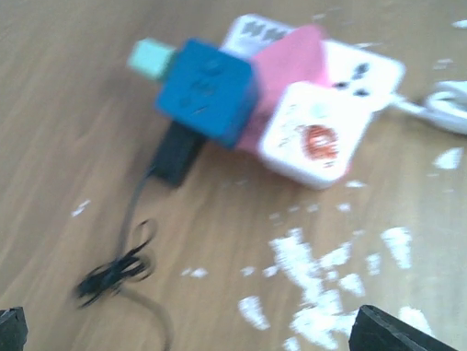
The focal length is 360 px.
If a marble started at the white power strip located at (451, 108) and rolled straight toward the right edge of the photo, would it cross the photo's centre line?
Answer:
no
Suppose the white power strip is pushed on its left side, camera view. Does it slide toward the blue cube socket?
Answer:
no
